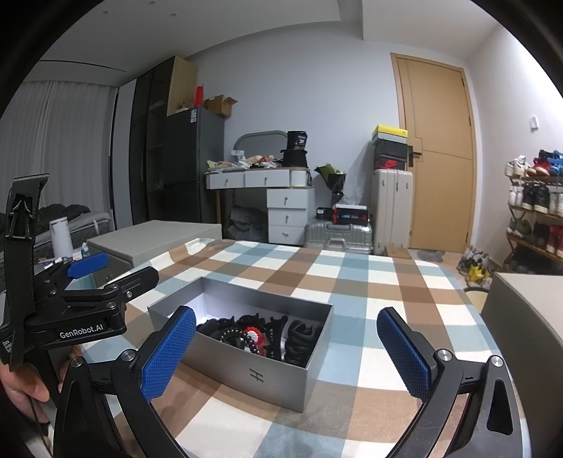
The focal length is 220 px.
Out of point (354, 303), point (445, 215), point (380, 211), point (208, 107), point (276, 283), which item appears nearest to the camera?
point (354, 303)

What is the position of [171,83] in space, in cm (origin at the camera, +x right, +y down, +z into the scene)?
(-132.8, -184.1, 169.6)

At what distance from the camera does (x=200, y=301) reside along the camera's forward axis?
0.908ft

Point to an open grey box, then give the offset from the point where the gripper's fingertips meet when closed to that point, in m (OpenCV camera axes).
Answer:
(246, 366), offset (-0.033, 0.059, 0.020)

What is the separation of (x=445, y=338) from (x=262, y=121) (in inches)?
92.76

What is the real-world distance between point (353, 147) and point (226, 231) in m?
1.490

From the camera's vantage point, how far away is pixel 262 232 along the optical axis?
2.017 metres

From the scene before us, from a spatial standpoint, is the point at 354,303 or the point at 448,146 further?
the point at 448,146

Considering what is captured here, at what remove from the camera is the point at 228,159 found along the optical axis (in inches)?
88.38

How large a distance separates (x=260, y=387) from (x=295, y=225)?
165.6cm

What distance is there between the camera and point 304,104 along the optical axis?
186.2cm

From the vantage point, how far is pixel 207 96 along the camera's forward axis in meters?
2.083

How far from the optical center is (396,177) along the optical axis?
1402 mm

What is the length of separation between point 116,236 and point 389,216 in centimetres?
164.3

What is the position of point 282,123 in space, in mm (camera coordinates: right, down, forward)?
(-52, -1236, 1980)

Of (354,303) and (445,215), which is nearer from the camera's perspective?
(354,303)

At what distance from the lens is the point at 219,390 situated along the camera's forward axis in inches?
6.68

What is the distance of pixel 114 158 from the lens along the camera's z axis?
2.174 m
